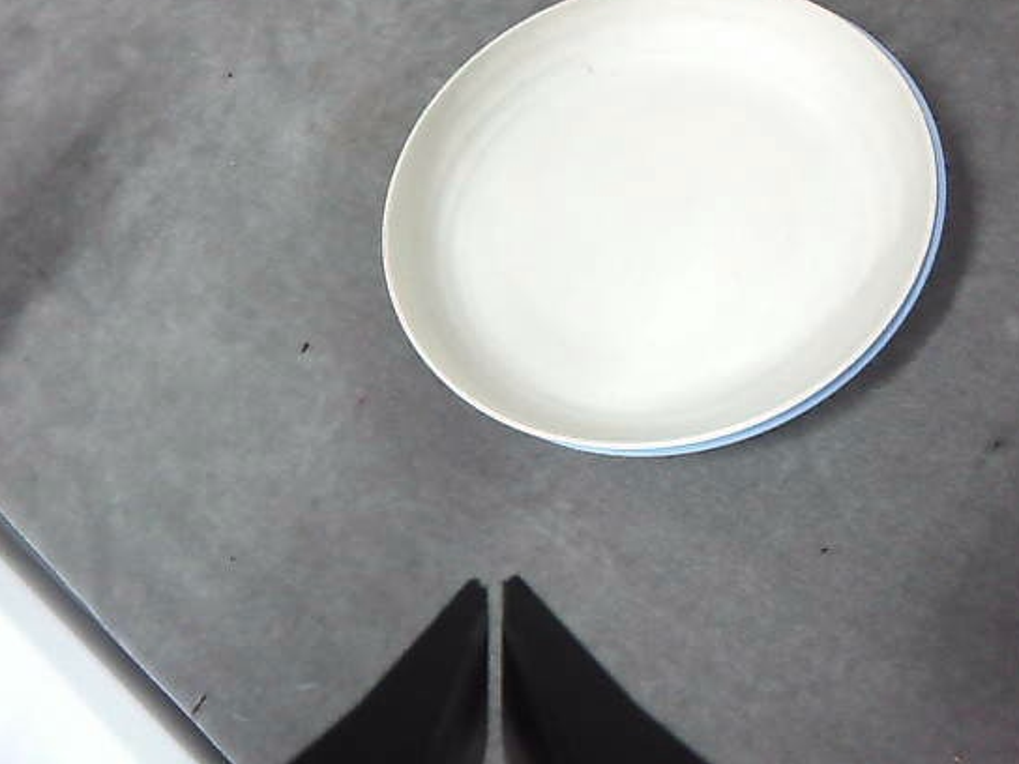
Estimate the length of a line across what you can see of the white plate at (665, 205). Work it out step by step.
Actual span ≈ 20.9 cm
Edges: (384, 216), (941, 216)
Span in the image = 941 - 384 = 557 px
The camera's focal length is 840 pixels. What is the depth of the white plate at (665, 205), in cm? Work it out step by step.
Depth = focal length · actual span / span in the image = 840 · 20.9 / 557 = 31.5 cm
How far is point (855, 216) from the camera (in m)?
0.310
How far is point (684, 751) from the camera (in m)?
0.078
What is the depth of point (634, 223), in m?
0.346
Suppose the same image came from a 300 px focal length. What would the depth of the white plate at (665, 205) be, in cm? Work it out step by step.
Depth = focal length · actual span / span in the image = 300 · 20.9 / 557 = 11.3 cm
